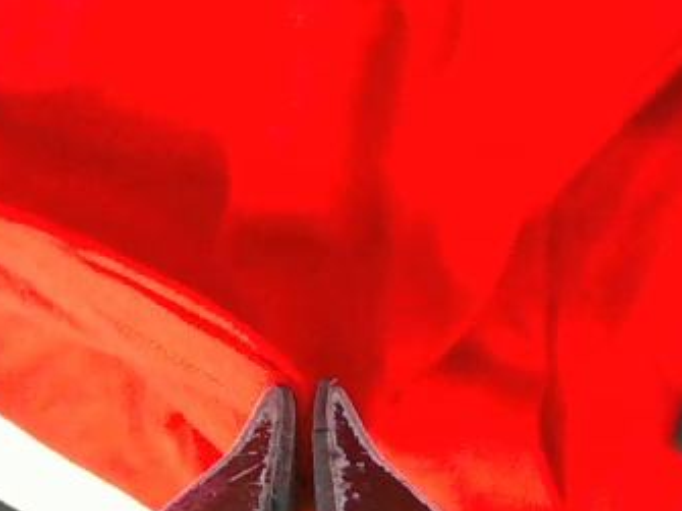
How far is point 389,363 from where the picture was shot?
17.9 cm

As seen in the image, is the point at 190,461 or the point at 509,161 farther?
the point at 190,461

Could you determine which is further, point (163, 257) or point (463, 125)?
point (163, 257)

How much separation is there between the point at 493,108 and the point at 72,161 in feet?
0.405

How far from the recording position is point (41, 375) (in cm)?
28.8

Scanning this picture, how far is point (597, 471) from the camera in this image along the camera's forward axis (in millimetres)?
171

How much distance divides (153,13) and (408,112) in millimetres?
70

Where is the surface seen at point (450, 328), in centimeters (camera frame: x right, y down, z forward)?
(2.3, 1.6, 17.1)

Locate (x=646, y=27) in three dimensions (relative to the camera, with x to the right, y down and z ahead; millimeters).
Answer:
(50, -37, 132)

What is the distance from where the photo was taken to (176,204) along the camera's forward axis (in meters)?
0.206

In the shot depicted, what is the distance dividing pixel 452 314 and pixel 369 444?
0.211 ft

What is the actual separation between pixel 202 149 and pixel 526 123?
8.4cm

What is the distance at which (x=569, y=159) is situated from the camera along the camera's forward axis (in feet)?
0.481

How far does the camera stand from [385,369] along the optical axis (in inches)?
7.07

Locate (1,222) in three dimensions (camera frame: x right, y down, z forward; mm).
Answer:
(-85, -8, 198)

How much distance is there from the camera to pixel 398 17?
15.6 cm

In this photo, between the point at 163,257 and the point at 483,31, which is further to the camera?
the point at 163,257

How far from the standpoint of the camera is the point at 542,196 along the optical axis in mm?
152

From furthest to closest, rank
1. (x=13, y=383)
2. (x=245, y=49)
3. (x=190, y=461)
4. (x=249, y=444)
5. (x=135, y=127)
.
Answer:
(x=13, y=383) → (x=190, y=461) → (x=135, y=127) → (x=245, y=49) → (x=249, y=444)

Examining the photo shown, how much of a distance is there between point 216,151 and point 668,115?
10.3 centimetres

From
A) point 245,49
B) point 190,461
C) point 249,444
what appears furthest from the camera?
point 190,461

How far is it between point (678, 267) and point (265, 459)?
0.087 metres

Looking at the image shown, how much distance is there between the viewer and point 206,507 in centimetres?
8.7
